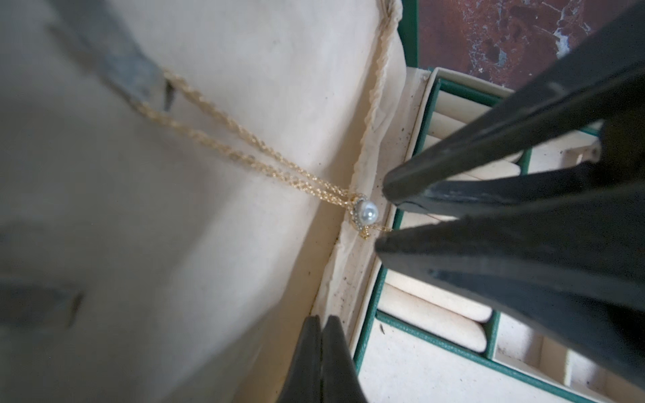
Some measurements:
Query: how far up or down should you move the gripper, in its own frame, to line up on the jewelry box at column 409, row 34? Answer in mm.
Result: up 110 millimeters
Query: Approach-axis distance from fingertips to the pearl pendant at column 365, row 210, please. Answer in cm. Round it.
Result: roughly 3 centimeters
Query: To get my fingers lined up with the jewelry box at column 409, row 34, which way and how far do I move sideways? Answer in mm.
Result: right 53 millimeters
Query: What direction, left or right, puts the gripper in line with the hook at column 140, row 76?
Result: left
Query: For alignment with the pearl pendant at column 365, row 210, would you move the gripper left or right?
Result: right
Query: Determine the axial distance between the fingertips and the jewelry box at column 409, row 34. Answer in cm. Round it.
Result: roughly 10 centimeters
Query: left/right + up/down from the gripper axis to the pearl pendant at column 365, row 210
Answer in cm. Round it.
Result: right 2 centimeters, up 4 centimeters
